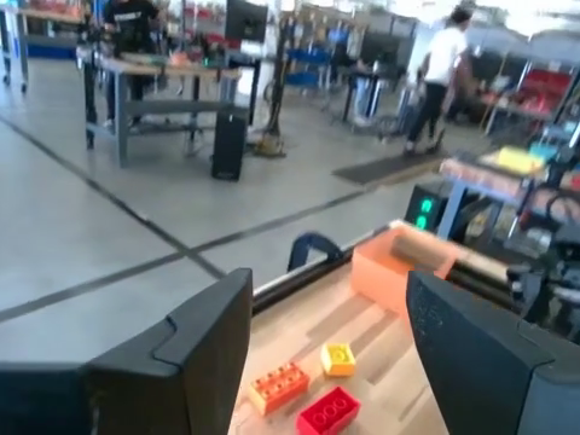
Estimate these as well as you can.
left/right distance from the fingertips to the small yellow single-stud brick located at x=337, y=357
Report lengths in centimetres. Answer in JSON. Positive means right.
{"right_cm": 3.4}
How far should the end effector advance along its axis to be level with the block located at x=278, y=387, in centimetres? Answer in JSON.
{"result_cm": 23.6}
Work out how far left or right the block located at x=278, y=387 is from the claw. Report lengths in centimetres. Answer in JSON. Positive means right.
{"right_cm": -3.5}
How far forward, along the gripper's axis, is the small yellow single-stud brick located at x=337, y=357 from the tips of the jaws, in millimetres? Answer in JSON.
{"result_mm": 296}
